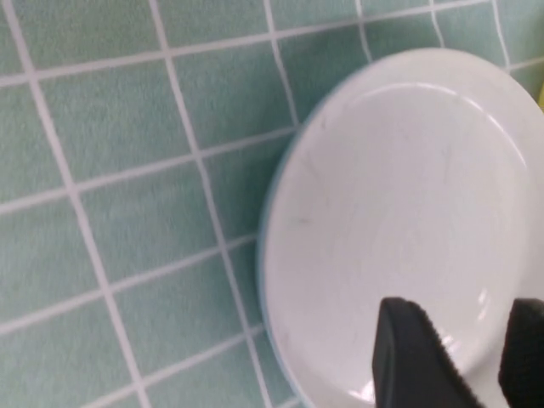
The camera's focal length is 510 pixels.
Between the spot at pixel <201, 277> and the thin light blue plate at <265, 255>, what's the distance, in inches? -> about 1.0 in
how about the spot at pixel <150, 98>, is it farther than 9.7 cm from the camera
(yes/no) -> yes
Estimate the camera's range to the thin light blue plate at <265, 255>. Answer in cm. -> about 19.1 cm
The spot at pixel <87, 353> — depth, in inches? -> about 6.8 in
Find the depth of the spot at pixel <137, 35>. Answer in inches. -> about 7.0 in
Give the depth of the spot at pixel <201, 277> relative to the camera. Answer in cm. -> about 18.9 cm
